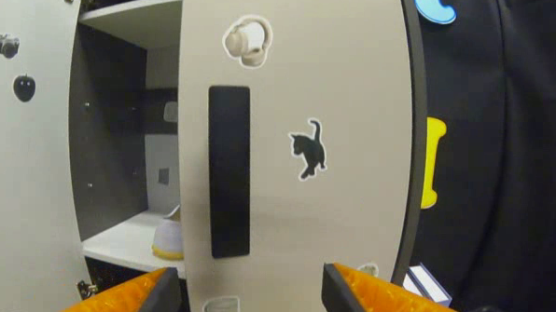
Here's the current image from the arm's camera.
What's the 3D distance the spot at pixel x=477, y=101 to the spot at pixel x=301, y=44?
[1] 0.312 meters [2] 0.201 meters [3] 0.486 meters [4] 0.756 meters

4

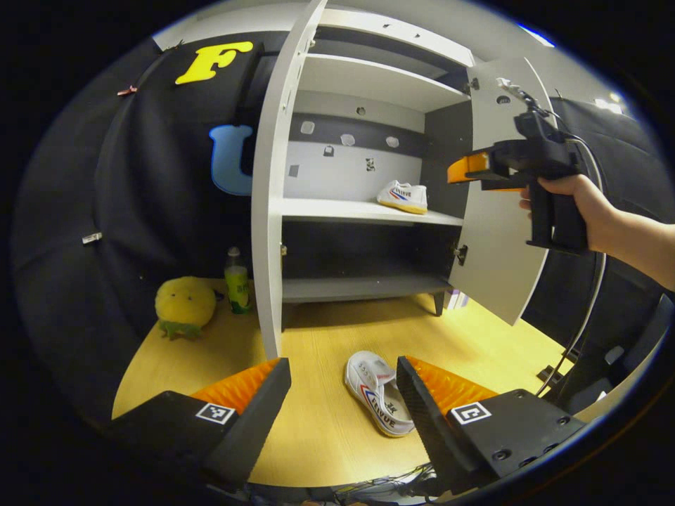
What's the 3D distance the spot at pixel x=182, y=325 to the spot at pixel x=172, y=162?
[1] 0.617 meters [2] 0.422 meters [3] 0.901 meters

1

